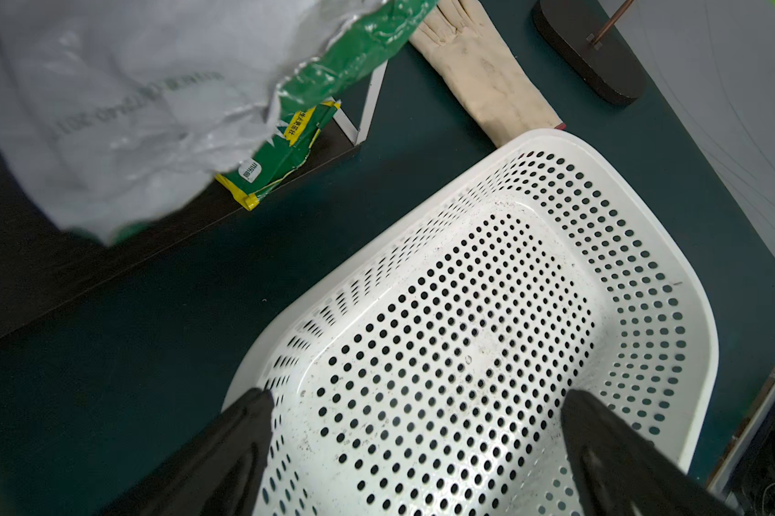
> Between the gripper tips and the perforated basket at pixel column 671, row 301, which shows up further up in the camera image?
the perforated basket at pixel column 671, row 301
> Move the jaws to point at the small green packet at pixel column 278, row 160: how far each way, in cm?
10.3 cm left and 3.3 cm up
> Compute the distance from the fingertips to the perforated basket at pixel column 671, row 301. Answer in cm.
approx. 29.4 cm
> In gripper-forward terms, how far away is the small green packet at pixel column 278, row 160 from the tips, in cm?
approx. 16.2 cm
